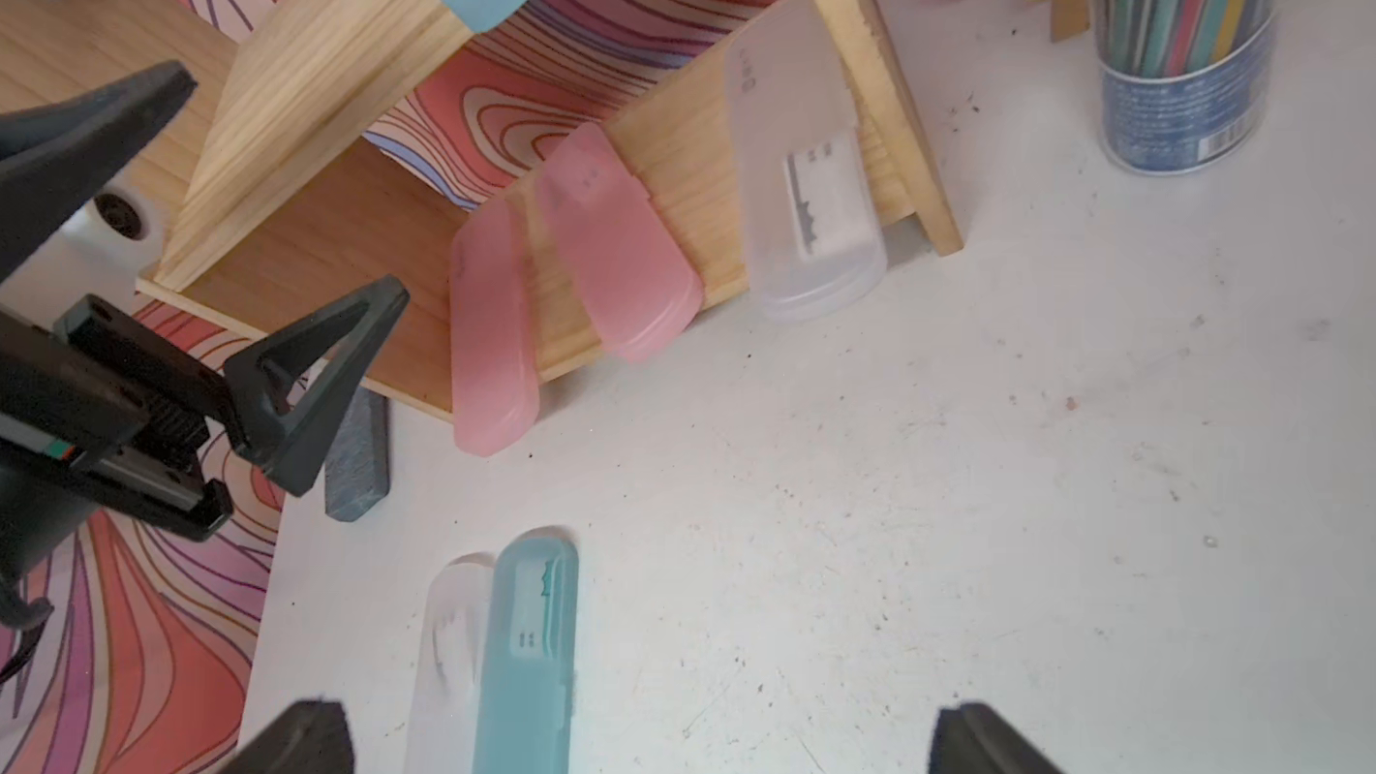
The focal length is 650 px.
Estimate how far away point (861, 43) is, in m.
0.273
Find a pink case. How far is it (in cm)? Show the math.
Location: (633, 277)
Opposite edges: (568, 270), (657, 216)
Size in the image = √((657 − 568)² + (270 − 216)²) = 104 px
Real size ≈ 7.7 cm
Distance from the camera = focal length × real size / size in the image = 650 × 7.7 / 104 = 48.1 cm
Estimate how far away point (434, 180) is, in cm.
74.8
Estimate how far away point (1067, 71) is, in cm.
39.6
